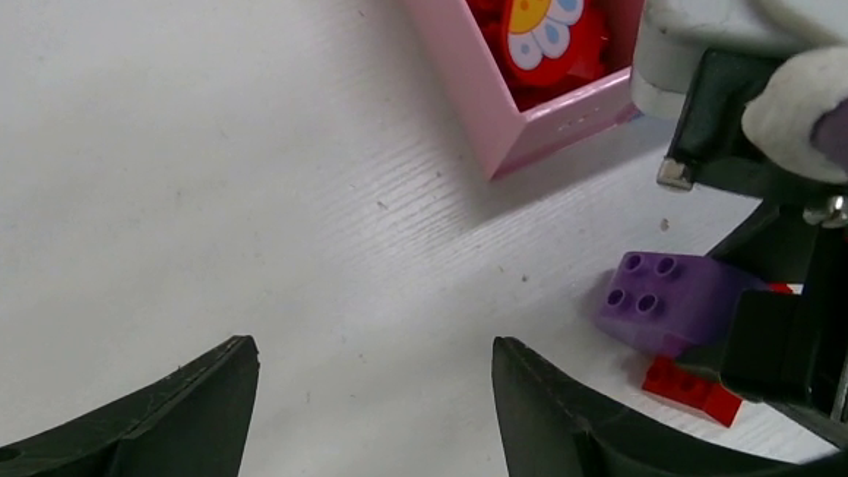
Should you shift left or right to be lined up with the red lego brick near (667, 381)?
Right, as far as I can tell.
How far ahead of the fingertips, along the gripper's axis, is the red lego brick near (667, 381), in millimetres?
36 millimetres along the approach axis.
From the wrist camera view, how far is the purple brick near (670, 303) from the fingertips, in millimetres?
122 millimetres in a straight line.
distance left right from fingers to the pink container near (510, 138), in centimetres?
Maybe 4.9 centimetres to the right.
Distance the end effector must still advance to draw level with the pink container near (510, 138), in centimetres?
9.2 centimetres or so.
